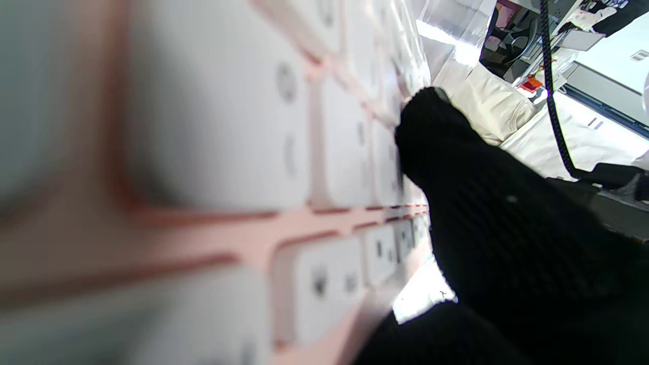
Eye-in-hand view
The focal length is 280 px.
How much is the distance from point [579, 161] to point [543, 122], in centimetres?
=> They're about 15.6 centimetres apart.
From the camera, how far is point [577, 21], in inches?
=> Roughly 63.5 inches from the viewpoint.
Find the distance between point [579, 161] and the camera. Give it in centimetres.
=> It's roughly 83.2 centimetres from the lens.
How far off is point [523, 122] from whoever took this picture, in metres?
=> Depth: 0.892 metres.
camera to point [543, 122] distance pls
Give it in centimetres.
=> It's 85.8 centimetres away.
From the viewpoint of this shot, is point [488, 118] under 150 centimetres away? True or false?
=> true
